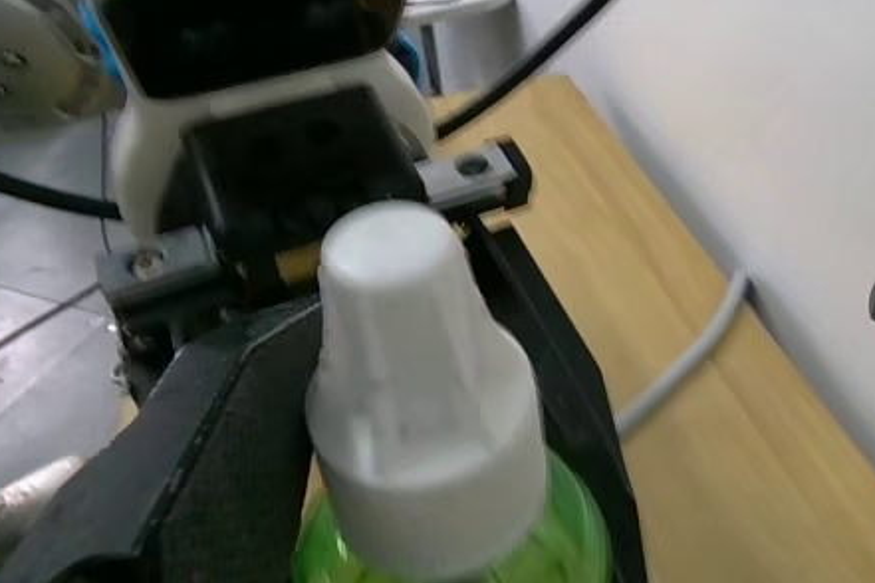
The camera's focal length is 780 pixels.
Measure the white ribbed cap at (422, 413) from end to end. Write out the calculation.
True span ~ 4.3 cm
Edge pixels: (388, 204), (451, 581)
Span in pixels = sqrt((451 - 388)**2 + (581 - 204)**2) = 382 px
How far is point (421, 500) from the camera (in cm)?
8.3
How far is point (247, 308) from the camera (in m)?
0.131
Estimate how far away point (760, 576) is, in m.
0.285
